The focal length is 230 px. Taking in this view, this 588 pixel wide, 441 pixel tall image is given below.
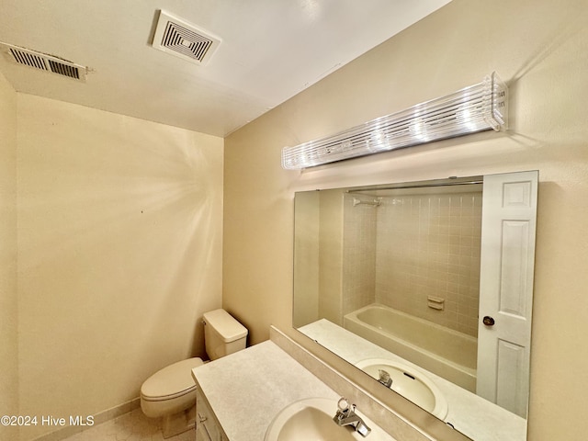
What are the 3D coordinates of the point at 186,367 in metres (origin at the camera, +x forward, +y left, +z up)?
(1.87, 0.86, -1.18)

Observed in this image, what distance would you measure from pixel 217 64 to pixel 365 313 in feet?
5.00

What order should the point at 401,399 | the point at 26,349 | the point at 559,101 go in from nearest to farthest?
the point at 559,101, the point at 401,399, the point at 26,349

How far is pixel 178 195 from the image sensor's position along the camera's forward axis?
2123mm

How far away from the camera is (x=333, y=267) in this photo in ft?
4.60

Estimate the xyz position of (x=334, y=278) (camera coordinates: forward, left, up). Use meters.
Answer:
(1.40, -0.24, -0.35)

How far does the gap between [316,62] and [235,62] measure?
418mm

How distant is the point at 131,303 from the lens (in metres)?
1.92

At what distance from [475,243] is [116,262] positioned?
2.30 m

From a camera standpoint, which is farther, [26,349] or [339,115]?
[26,349]

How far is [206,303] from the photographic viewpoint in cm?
229

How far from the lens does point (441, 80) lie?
87 centimetres

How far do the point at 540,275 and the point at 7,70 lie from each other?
2521 millimetres

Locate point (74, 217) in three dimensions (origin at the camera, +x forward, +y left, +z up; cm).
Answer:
(168, 157, 2)

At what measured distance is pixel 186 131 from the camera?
2.15m

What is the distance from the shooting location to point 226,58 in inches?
46.3

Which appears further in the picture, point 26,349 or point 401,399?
point 26,349

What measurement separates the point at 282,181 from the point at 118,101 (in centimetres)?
127

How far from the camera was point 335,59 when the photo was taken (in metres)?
1.17

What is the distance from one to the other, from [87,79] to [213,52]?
85 centimetres

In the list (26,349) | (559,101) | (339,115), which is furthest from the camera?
(26,349)

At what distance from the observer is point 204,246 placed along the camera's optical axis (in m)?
2.28

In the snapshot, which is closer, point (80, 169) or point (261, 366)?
point (261, 366)
